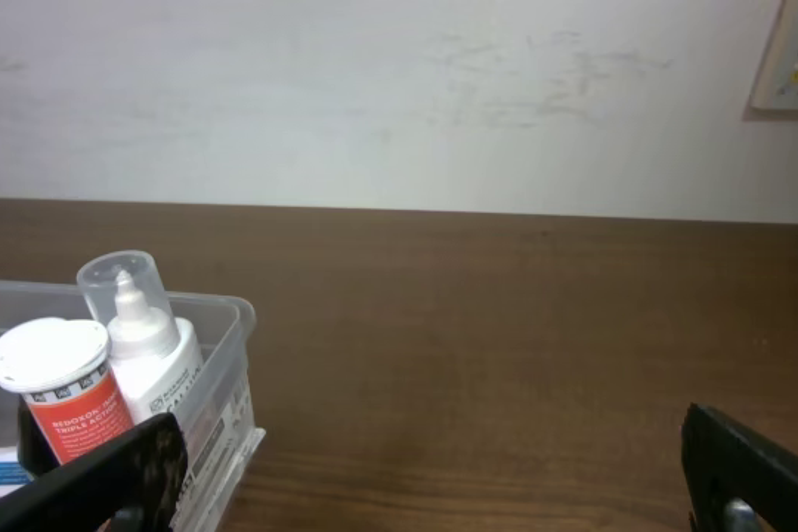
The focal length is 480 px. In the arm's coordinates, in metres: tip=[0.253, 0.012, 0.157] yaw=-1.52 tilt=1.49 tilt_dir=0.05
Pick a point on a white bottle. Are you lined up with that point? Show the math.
White bottle: pixel (154, 352)
Spot straight below the gripper: below the picture
Error right in the picture ≈ -0.117 m
Error up in the picture ≈ 0.103 m
Picture right, in the arm's axes = (cos(yaw), sin(yaw)) = (cos(-1.52), sin(-1.52)) = (0.051, -0.999)
Picture up, in the arm's axes = (-sin(yaw), cos(yaw)) = (0.999, 0.051)
Move = error right * picture right + error up * picture up = -0.117 * (0.051, -0.999) + 0.103 * (0.999, 0.051) = (0.097, 0.122) m
New position = tip + move = (0.253, 0.012) + (0.097, 0.122) = (0.350, 0.134) m
Distance to move = sqrt(0.097^2 + 0.122^2) = 0.156 m
Lined up (within 0.02 m)? 0.156 >= 0.02, so no
